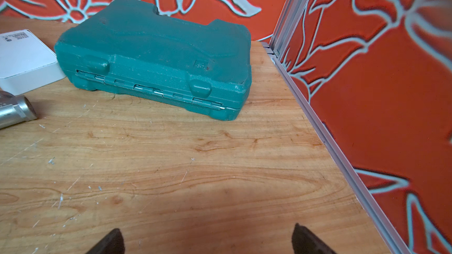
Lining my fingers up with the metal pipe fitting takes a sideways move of 20.6 cm left.
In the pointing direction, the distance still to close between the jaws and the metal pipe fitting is 10.5 cm.
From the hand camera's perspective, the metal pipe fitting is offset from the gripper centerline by 3.1 cm up.
